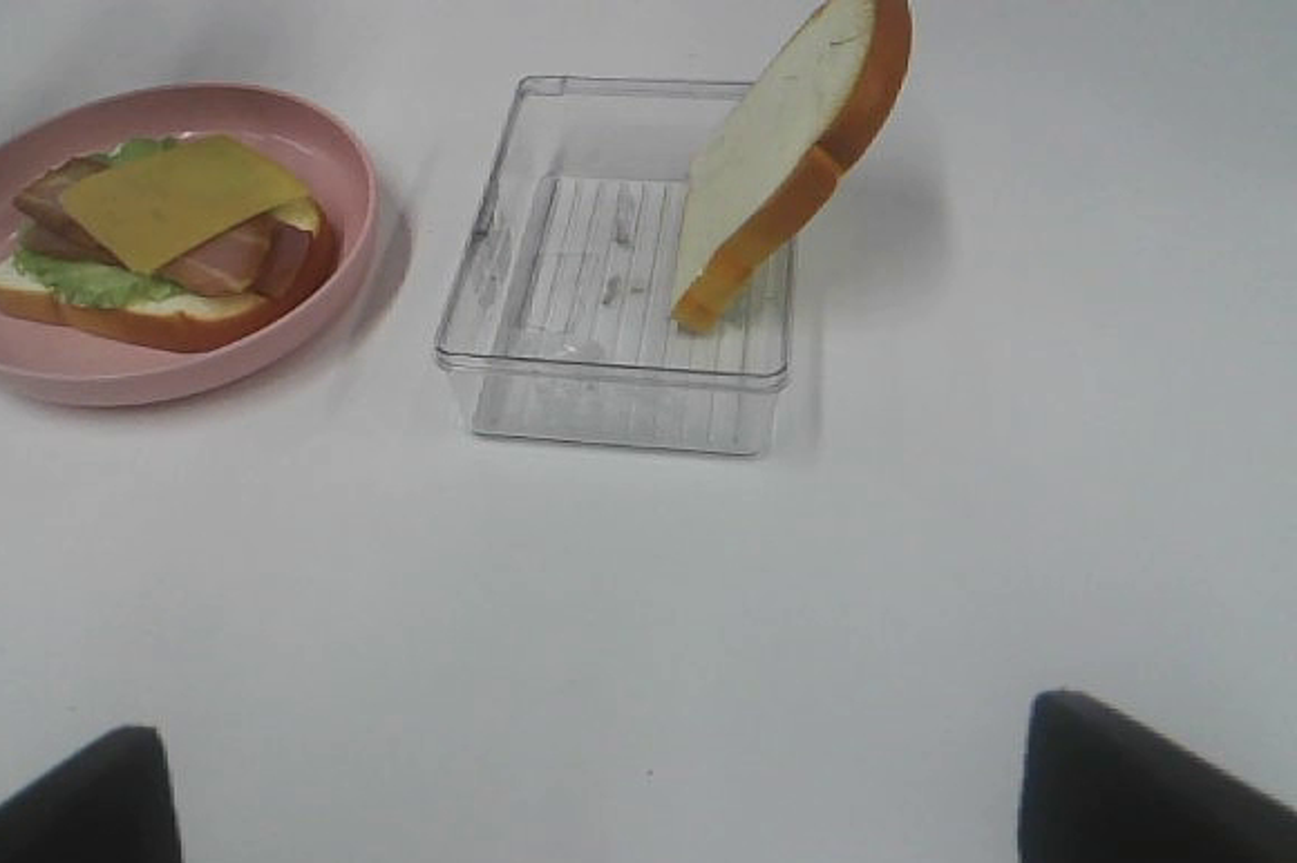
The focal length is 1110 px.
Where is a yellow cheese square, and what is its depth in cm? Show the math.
Location: (166, 202)
Edges: (94, 237), (258, 155)
Size in the image = sqrt((258 - 94)^2 + (237 - 155)^2) = 183 px
True size ≈ 8.5 cm
Depth = focal length * true size / size in the image = 1110 * 8.5 / 183 = 51.6 cm
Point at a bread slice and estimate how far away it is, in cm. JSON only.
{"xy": [817, 106], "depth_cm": 41.5}
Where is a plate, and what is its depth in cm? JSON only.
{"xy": [52, 363], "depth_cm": 48.0}
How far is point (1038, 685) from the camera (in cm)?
36.9
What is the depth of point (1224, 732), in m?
0.355
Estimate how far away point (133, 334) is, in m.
0.480
